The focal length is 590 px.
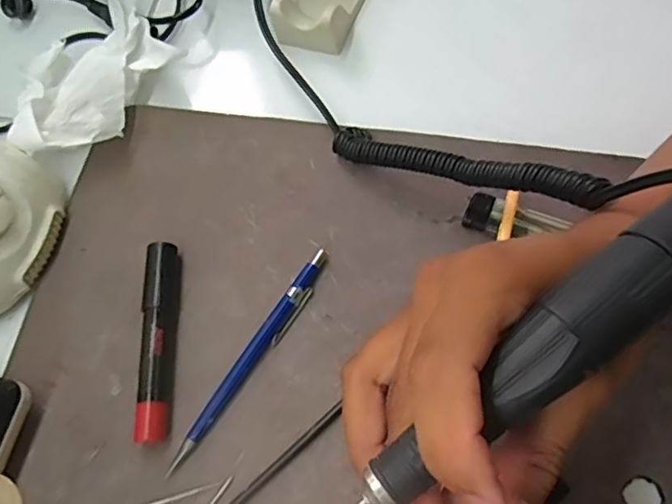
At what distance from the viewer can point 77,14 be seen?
1.402ft

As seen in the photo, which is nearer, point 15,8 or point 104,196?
point 104,196

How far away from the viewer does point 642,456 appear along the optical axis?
0.285 meters

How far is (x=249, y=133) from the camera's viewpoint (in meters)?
0.376

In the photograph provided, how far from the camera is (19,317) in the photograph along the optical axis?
345 mm

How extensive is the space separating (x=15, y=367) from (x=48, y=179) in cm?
11.3

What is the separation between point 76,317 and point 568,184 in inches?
10.86

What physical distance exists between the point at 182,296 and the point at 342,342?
0.322ft

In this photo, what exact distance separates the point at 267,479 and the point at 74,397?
117mm

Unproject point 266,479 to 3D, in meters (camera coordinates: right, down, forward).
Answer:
(-0.035, 0.116, 0.298)

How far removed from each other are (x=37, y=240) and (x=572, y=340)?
296 mm

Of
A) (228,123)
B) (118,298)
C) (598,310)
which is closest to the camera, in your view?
(598,310)

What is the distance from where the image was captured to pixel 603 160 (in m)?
0.348

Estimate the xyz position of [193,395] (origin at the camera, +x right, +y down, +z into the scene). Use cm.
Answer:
(-7.6, 7.7, 31.6)

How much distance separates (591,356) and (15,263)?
30.0 cm

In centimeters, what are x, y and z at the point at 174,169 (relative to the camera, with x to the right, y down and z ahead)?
(-10.1, -5.2, 36.9)

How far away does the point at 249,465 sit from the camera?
0.988ft

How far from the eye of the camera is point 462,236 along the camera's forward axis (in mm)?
336

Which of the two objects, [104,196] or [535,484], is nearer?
[535,484]

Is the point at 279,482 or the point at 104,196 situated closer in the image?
the point at 279,482

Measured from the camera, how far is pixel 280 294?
1.098 feet

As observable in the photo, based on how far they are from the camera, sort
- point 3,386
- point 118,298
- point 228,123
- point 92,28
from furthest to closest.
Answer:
1. point 92,28
2. point 228,123
3. point 118,298
4. point 3,386

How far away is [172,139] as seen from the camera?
37.7 centimetres
